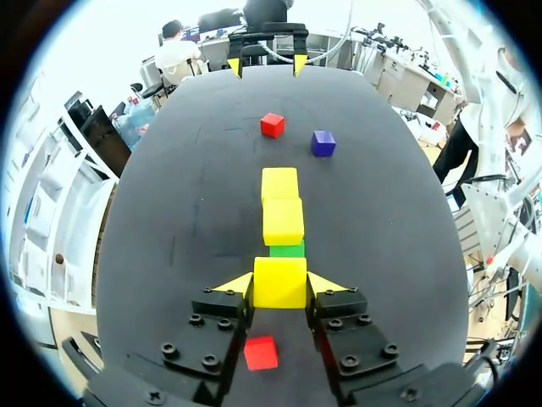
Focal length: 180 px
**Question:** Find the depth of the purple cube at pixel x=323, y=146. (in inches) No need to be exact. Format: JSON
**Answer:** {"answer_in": 10}

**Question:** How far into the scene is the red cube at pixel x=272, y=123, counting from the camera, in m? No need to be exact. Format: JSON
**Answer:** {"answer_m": 0.28}

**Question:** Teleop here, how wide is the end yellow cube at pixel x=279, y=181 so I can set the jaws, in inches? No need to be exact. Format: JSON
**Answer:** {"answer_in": 1}

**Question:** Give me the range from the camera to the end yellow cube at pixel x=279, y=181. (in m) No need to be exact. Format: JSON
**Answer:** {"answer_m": 0.15}

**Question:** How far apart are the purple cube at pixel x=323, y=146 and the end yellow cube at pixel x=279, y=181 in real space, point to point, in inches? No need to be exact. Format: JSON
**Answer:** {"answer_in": 6}

